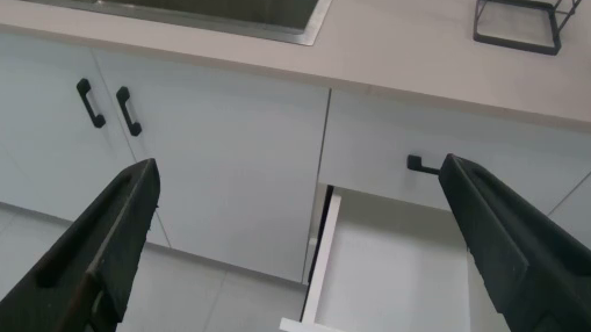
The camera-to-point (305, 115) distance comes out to 605 mm.
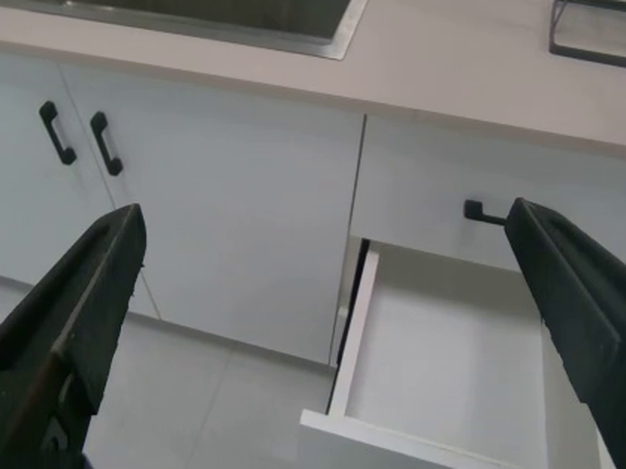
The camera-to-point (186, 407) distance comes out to 1106 mm.
